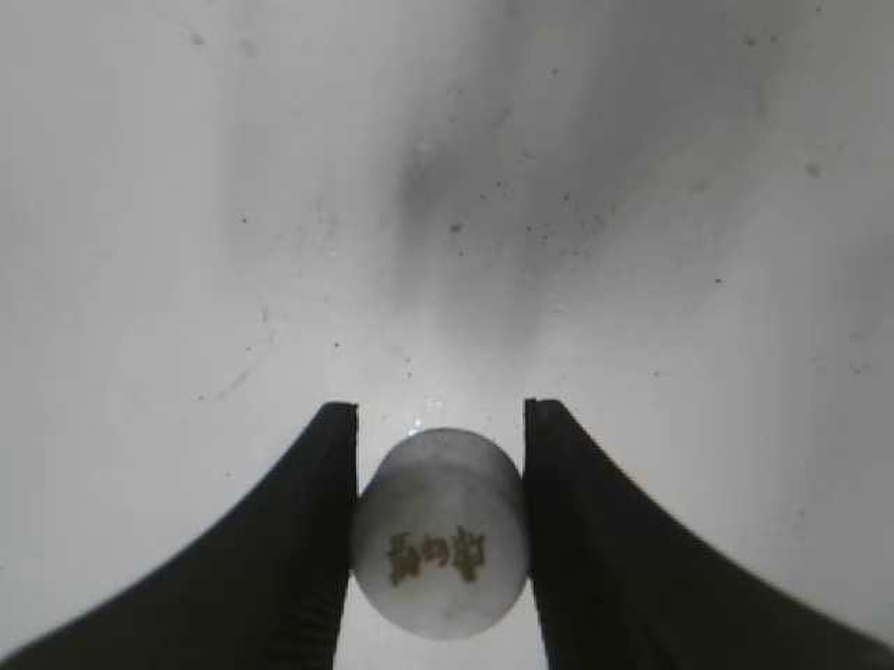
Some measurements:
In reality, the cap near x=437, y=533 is three centimetres wide.
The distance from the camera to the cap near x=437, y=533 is ten centimetres.
